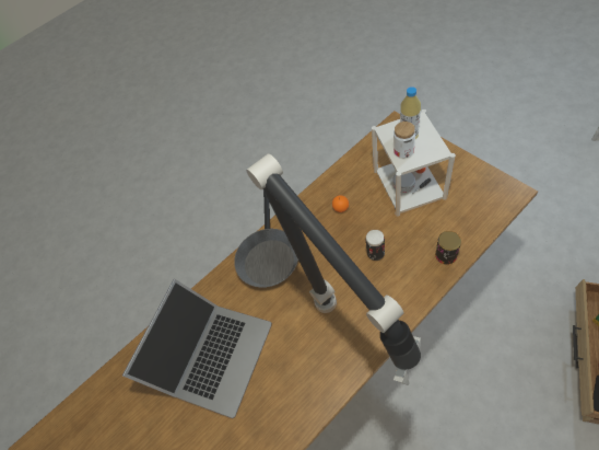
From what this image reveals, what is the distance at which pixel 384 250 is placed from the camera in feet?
4.890

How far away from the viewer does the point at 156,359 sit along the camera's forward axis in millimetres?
1352

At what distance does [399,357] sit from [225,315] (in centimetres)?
71.1

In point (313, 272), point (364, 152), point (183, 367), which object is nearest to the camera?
point (313, 272)

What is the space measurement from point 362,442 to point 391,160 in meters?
1.344

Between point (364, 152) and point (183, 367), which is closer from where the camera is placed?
point (183, 367)

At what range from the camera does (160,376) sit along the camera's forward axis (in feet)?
4.449

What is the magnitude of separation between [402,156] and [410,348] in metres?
0.685

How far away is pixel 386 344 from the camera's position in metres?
0.977

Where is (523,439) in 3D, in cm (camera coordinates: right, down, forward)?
(100.1, 95.9, 186.2)

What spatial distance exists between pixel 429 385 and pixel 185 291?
1.306 metres

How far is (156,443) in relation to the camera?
133.4 cm

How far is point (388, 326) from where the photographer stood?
0.931 metres

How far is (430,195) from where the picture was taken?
1613mm

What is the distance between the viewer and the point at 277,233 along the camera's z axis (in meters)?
1.628

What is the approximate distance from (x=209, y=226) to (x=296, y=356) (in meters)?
1.582

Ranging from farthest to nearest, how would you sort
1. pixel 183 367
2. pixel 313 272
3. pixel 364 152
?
pixel 364 152 > pixel 183 367 > pixel 313 272

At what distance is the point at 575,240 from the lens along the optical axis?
230.7cm

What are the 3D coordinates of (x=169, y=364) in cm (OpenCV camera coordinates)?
(-41.1, 44.3, 138.3)

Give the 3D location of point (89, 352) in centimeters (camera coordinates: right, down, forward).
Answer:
(-119.3, 72.1, 249.1)

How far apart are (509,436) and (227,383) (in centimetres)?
135.3
